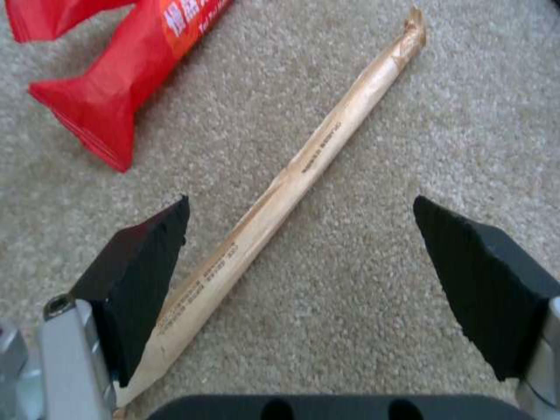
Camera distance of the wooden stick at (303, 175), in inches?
6.0 in or so.
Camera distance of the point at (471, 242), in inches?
3.6 in or so.
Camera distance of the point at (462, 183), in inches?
6.6 in or so.
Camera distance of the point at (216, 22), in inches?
8.1 in or so.
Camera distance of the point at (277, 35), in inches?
8.1 in or so.
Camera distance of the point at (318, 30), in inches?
8.3 in or so.
